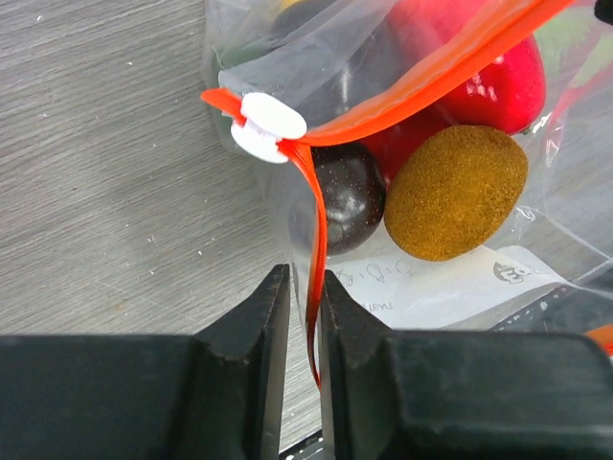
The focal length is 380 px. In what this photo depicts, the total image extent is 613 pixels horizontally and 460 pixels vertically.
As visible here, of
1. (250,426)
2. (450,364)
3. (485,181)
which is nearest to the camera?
(450,364)

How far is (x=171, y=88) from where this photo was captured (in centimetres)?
24.8

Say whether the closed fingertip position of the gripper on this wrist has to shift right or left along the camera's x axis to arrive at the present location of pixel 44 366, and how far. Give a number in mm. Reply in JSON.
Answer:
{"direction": "left", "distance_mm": 21}

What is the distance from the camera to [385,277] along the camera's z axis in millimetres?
242

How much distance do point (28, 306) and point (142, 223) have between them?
88 millimetres

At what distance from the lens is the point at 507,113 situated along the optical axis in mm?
177

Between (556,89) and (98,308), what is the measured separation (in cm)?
41.0

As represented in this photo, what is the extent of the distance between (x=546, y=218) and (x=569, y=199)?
30mm

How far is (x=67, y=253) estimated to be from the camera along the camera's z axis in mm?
242

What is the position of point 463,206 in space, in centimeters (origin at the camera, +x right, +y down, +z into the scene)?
(6.8, -1.1, 16.3)

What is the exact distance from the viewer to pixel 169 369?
0.107 feet

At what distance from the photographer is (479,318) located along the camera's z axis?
1.093 feet

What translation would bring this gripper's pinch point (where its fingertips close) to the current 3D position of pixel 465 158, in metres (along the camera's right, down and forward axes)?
(0.071, -0.049, 0.013)

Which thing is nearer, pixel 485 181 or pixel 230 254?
pixel 485 181

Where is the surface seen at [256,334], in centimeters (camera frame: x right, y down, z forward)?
(-1.1, 2.2, 8.0)

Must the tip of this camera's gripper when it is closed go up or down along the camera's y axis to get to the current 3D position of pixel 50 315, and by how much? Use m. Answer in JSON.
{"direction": "down", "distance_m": 0.038}

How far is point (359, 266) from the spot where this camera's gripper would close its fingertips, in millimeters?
106

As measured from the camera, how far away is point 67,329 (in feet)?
0.809

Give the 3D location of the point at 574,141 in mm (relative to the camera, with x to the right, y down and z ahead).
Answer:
(245, -83, 340)

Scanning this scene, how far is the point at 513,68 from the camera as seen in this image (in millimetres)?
168

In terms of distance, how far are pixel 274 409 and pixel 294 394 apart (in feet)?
0.748

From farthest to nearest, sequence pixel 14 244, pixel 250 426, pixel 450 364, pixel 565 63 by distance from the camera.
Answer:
pixel 565 63 → pixel 14 244 → pixel 250 426 → pixel 450 364

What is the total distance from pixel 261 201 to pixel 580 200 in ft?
0.990

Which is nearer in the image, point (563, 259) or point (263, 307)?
point (263, 307)

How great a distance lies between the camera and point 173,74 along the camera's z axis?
0.247 metres

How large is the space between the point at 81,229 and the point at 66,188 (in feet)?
0.091

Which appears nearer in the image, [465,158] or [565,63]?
[465,158]
